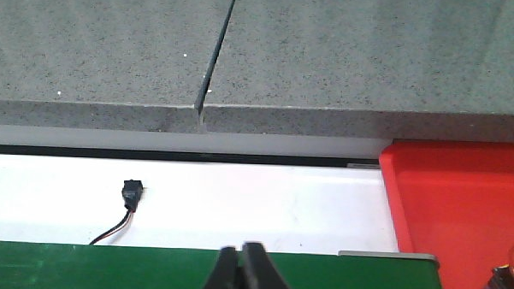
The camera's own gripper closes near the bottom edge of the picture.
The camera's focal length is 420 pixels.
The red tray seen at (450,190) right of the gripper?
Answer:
yes
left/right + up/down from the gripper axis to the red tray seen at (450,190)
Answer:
right by 23.7 cm / down by 12.8 cm
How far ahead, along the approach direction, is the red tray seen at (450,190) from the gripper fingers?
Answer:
about 34.6 cm
